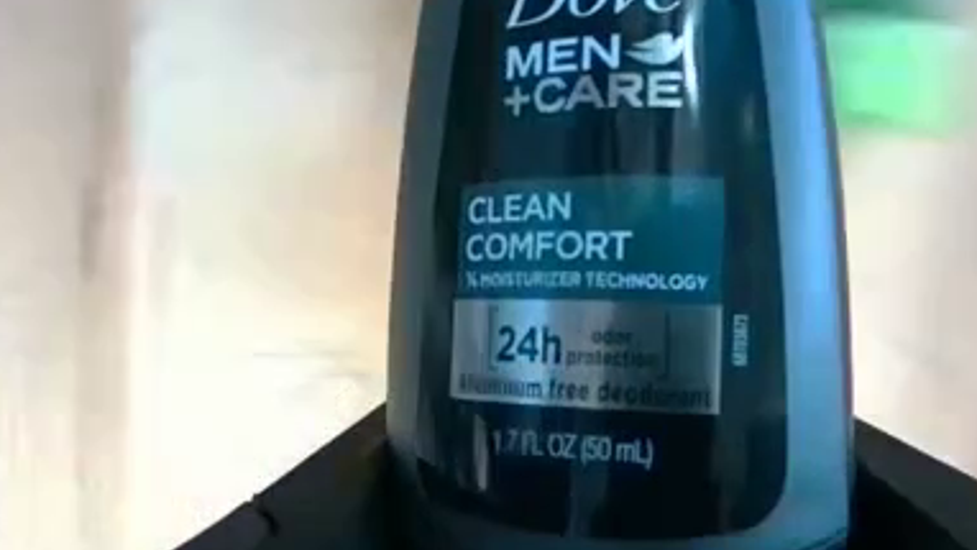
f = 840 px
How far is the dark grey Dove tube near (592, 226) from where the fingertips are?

4.6 cm.

